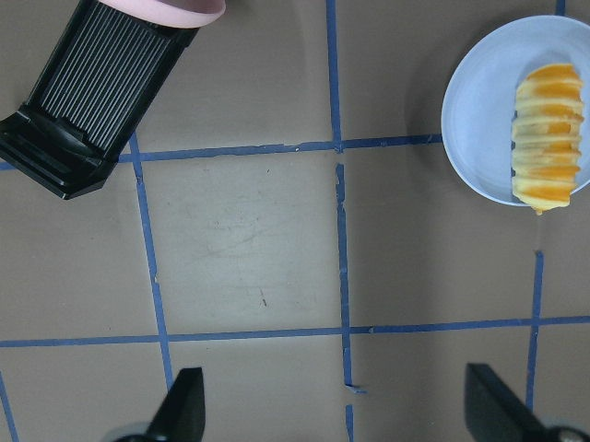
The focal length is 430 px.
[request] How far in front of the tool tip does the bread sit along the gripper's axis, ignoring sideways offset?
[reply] 292mm.
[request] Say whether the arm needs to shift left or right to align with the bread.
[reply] Right.
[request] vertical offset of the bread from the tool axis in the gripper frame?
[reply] Up 112mm.
